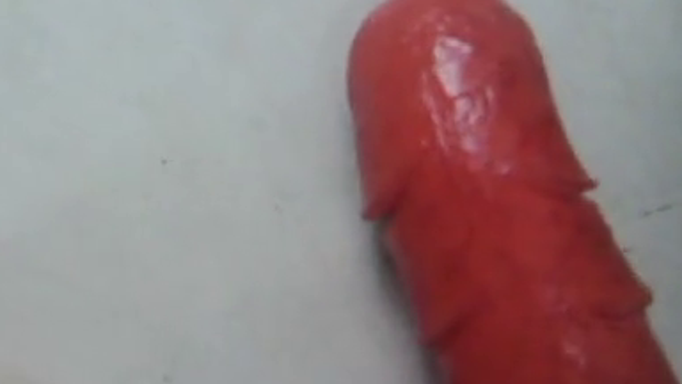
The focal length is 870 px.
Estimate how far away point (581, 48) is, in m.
0.138
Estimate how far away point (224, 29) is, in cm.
13.9
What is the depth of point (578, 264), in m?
0.107
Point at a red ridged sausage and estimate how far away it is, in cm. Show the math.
Position in the image: (528, 297)
Edges: (434, 352), (627, 264)
Size in pixels = sqrt((627 - 434)^2 + (352 - 264)^2) = 212 px
Actual size ≈ 2.6 cm
Depth = focal length * actual size / size in pixels = 870 * 2.6 / 212 = 10.7 cm
